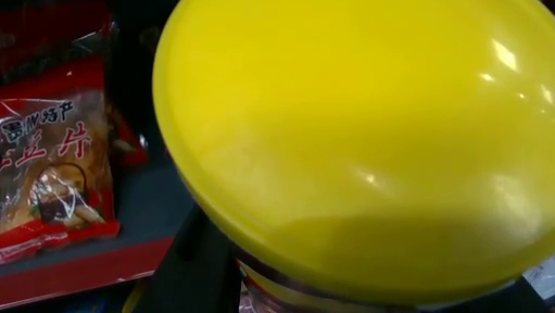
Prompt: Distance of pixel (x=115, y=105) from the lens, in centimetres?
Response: Roughly 56.6 centimetres.

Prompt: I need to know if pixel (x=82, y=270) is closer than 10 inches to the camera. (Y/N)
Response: N

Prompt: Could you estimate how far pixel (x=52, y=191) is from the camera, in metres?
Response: That's 0.440 metres.

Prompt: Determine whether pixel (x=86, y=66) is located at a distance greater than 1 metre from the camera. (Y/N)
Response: N

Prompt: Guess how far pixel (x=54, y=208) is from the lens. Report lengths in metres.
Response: Its depth is about 0.437 metres.

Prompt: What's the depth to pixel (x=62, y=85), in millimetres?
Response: Its depth is about 512 millimetres.

